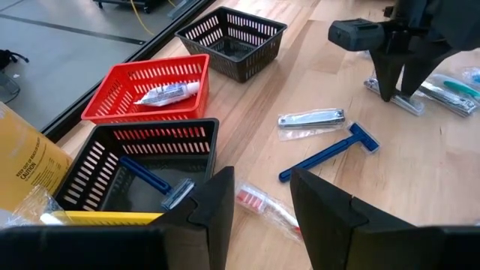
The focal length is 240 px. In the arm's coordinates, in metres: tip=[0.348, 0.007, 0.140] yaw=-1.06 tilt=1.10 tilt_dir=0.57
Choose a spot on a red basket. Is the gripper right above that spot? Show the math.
Red basket: pixel (128, 94)
Spot straight below the gripper: (271, 268)
Gap right in the picture: about -0.202 m
Gap up in the picture: about 0.244 m
Picture right, in the arm's axes = (cos(yaw), sin(yaw)) = (cos(-1.06), sin(-1.06)) = (0.489, -0.872)
Picture up, in the arm's axes = (-sin(yaw), cos(yaw)) = (0.872, 0.489)
Move = gap right * picture right + gap up * picture up = -0.202 * (0.489, -0.872) + 0.244 * (0.872, 0.489) = (0.114, 0.295) m
New position = tip + move = (0.348, 0.007) + (0.114, 0.295) = (0.462, 0.302) m
Length of the move = sqrt(0.114^2 + 0.295^2) = 0.316 m
Lined up (within 0.02 m)? 0.316 >= 0.02, so no
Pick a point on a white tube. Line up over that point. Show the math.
White tube: pixel (166, 93)
Spot straight below the gripper: (271, 268)
Gap right in the picture: about -0.133 m
Gap up in the picture: about 0.226 m
Picture right, in the arm's axes = (cos(yaw), sin(yaw)) = (cos(-1.06), sin(-1.06)) = (0.489, -0.872)
Picture up, in the arm's axes = (-sin(yaw), cos(yaw)) = (0.872, 0.489)
Move = gap right * picture right + gap up * picture up = -0.133 * (0.489, -0.872) + 0.226 * (0.872, 0.489) = (0.132, 0.226) m
New position = tip + move = (0.348, 0.007) + (0.132, 0.226) = (0.480, 0.233) m
Length of the move = sqrt(0.132^2 + 0.226^2) = 0.262 m
Lined up before the move (within 0.02 m)? 0.262 >= 0.02, so no
